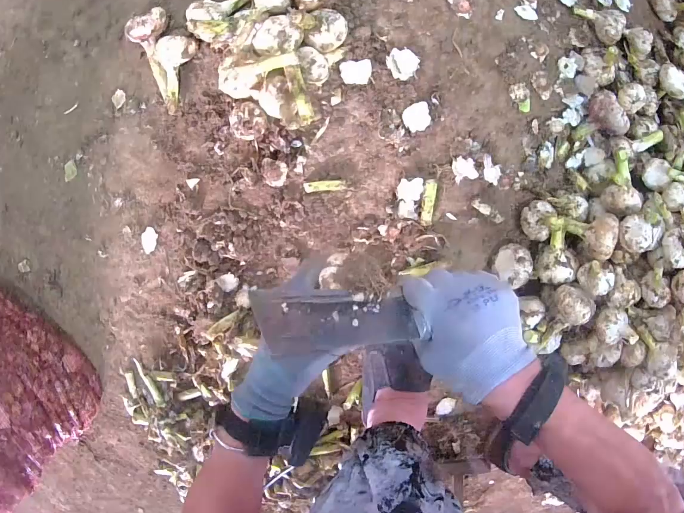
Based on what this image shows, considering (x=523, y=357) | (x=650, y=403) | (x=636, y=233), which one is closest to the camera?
(x=523, y=357)

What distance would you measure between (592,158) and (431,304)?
0.378 metres

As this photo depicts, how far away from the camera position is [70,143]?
41.5 cm

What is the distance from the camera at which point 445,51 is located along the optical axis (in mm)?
401

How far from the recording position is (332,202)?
0.467 meters

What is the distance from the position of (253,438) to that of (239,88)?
1.215 feet

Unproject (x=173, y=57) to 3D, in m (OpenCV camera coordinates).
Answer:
(-0.205, -0.241, 0.366)

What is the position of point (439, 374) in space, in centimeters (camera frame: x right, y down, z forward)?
(7.7, 9.4, 27.7)

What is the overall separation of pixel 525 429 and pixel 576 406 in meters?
0.051

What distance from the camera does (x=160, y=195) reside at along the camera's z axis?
45.5cm

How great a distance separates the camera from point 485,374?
0.846 ft

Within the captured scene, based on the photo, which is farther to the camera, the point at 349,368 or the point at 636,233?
the point at 349,368

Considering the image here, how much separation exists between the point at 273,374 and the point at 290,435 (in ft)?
0.288

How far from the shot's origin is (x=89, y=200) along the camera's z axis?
17.57 inches

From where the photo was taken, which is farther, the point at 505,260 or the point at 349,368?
the point at 349,368

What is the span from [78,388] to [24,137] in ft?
1.403

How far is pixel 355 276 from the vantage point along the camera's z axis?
0.921 feet

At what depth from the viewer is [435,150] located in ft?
1.463

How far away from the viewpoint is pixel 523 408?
237 millimetres

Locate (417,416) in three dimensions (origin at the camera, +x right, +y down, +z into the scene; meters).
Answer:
(0.095, 0.202, 0.429)

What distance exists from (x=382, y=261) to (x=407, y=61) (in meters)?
0.260

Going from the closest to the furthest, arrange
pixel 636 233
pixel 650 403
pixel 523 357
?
pixel 523 357
pixel 636 233
pixel 650 403
